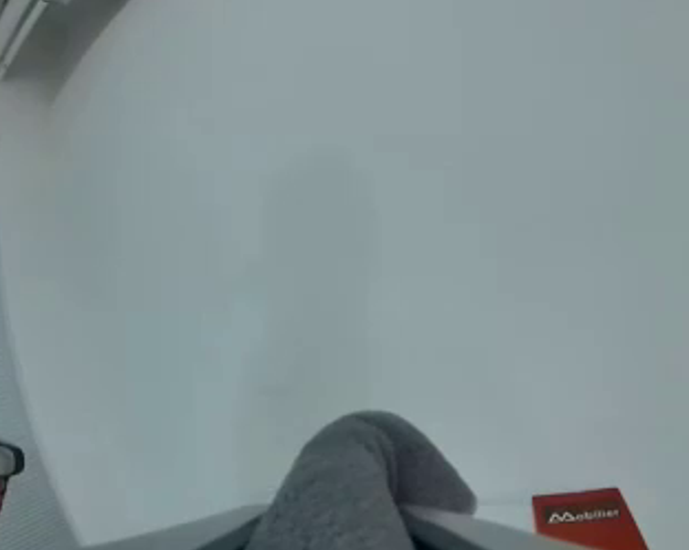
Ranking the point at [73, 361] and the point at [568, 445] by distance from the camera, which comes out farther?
The point at [73, 361].

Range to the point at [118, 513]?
Roughly 941 millimeters.

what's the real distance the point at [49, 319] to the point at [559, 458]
Roughly 1756 millimeters.

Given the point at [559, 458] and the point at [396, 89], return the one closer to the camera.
The point at [559, 458].

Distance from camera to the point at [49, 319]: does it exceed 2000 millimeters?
No.

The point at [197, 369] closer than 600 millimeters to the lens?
No.

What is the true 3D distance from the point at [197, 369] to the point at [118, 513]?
Roughly 840 millimeters.

